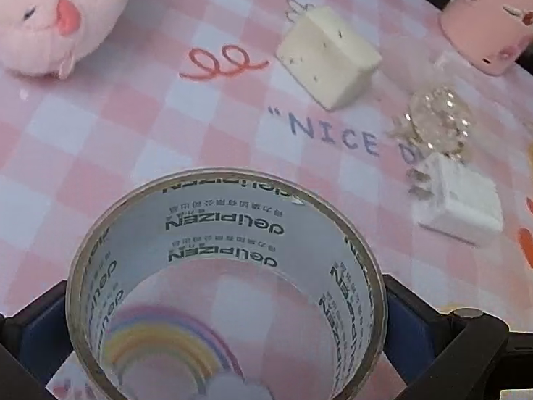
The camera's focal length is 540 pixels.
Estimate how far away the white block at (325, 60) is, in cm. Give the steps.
True size ~ 4.6 cm
Endpoints: (302, 86), (353, 29)
Apparent size = sqrt((353 - 302)**2 + (86 - 29)**2) = 76 px
Depth = focal length * true size / apparent size = 540 * 4.6 / 76 = 32.7 cm
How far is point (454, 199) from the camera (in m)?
0.290
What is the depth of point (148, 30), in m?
0.305
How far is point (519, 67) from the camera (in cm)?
52.1
